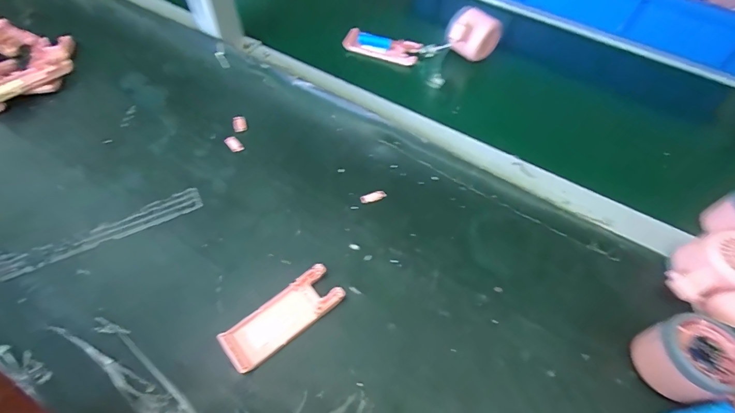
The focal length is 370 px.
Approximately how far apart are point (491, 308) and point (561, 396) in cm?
8.6

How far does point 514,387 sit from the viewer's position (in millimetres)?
308

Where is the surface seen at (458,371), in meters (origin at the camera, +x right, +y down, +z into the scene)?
(0.078, 0.142, 0.316)

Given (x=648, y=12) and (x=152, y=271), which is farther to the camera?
(x=648, y=12)

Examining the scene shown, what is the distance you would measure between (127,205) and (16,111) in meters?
0.214

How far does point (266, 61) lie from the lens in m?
0.498

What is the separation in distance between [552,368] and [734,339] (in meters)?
0.136

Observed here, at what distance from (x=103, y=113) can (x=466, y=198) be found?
446mm

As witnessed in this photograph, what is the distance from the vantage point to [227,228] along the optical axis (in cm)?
37.5

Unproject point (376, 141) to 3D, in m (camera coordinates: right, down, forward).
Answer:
(0.010, -0.076, 0.432)

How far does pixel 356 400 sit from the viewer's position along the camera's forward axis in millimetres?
301

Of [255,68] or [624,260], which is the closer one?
[624,260]

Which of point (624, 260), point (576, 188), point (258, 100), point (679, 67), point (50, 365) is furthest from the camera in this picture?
point (679, 67)

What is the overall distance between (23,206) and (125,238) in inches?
4.55

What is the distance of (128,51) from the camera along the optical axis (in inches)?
20.23

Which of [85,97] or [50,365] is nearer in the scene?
[50,365]

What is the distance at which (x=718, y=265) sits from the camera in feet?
1.068

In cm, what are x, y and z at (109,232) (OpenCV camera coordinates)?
(-25.9, 2.6, 37.0)

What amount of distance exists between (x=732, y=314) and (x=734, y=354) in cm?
4.1

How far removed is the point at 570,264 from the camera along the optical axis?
0.371 m

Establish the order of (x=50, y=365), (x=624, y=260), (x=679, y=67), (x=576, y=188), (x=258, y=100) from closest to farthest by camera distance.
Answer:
1. (x=50, y=365)
2. (x=624, y=260)
3. (x=576, y=188)
4. (x=258, y=100)
5. (x=679, y=67)

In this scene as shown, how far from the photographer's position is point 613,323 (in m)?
0.342

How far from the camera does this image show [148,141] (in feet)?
1.430
